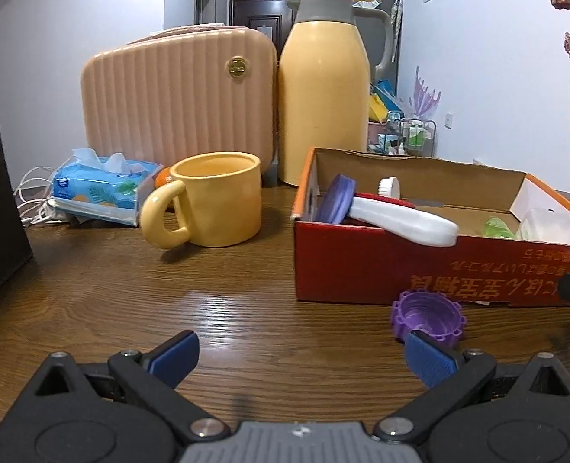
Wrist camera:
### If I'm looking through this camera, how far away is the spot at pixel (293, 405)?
17.2 cm

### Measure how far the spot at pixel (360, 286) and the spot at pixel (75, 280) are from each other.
27.7 cm

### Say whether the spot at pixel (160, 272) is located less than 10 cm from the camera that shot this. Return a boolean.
false

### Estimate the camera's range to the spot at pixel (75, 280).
28.1 cm

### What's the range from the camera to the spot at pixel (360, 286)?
23.9 cm

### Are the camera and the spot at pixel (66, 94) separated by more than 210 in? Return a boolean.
false

